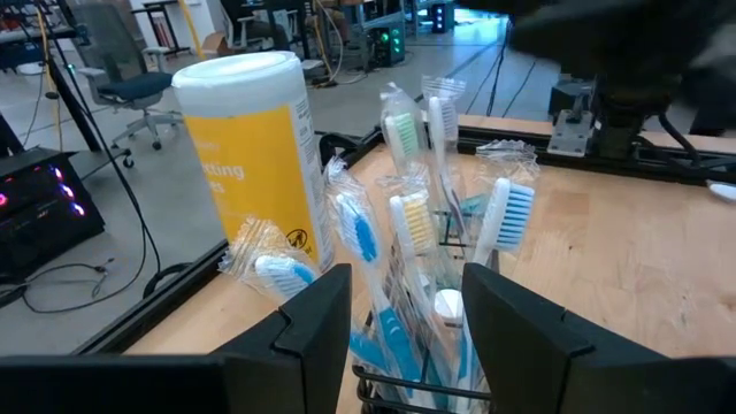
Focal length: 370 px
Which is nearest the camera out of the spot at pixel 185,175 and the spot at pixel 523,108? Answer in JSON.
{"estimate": "spot at pixel 185,175"}

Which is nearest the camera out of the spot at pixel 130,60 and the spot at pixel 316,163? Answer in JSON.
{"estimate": "spot at pixel 316,163"}

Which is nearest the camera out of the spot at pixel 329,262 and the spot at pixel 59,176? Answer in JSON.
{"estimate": "spot at pixel 329,262"}

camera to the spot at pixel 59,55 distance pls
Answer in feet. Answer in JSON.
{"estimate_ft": 7.5}

